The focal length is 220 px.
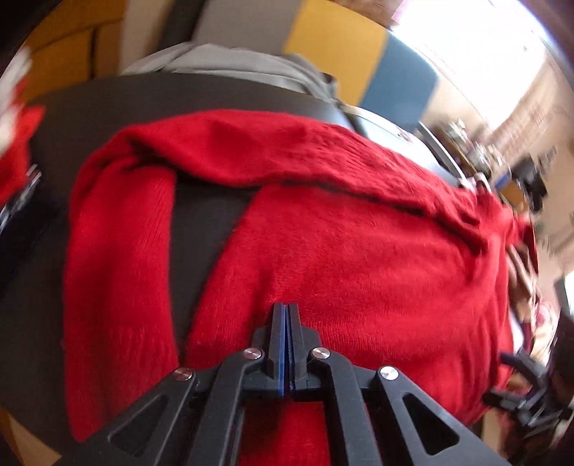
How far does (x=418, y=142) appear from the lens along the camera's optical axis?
2.513ft

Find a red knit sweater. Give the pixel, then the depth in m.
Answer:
(359, 244), 0.172 m

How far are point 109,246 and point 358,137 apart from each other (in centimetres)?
30.1

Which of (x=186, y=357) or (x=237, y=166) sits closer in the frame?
(x=186, y=357)

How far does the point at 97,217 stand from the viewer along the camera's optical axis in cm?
11.7

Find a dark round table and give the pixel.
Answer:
(108,104)

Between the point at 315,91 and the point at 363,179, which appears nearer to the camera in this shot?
the point at 363,179

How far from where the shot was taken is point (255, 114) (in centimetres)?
22.6

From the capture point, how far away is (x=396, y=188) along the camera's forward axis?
0.223 metres

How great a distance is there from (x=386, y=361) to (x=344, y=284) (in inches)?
2.41

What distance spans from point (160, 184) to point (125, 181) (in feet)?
0.114

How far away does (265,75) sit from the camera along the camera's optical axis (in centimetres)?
50.7

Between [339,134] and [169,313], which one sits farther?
[339,134]

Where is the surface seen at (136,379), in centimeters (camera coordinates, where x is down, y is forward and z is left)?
(6.5, 7.9, 7.3)

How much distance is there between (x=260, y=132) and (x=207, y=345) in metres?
0.200

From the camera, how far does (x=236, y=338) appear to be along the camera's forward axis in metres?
0.113

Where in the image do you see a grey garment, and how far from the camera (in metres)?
(233, 66), 0.489 metres

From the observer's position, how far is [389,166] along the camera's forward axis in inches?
9.58

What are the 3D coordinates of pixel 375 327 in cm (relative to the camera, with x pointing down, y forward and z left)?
(5.1, 13.2, -6.2)

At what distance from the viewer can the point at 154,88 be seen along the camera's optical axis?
25.4cm
